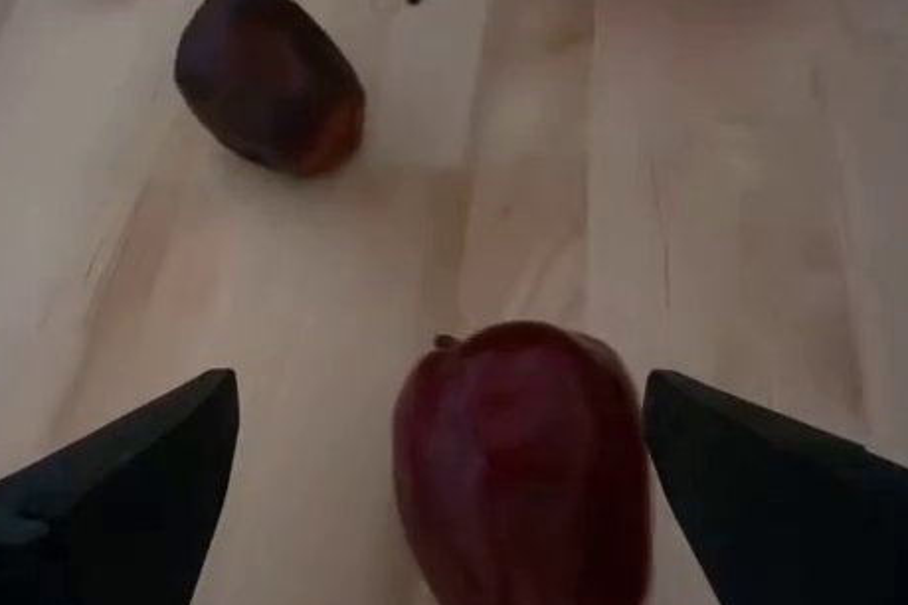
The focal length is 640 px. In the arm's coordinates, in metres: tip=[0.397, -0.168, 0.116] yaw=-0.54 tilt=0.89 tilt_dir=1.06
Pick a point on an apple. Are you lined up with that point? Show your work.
Apple: pixel (517, 477)
Spot straight below the gripper: (444, 495)
Gap right in the image ≈ 0.019 m
Gap up in the image ≈ 0.004 m
Image right, in the arm's axes = (cos(yaw), sin(yaw)) = (cos(-0.54), sin(-0.54)) = (0.858, -0.514)
Image up, in the arm's axes = (-sin(yaw), cos(yaw)) = (0.514, 0.858)
Move = gap right · image right + gap up · image up = 0.019 · (0.858, -0.514) + 0.004 · (0.514, 0.858) = (0.018, -0.006) m
Goal = tip + move = (0.397, -0.168) + (0.018, -0.006) = (0.415, -0.174) m
Distance to move = √(0.018² + (-0.006)²) = 0.019 m
Lined up (within 0.02 m)? 0.019 < 0.02, so yes
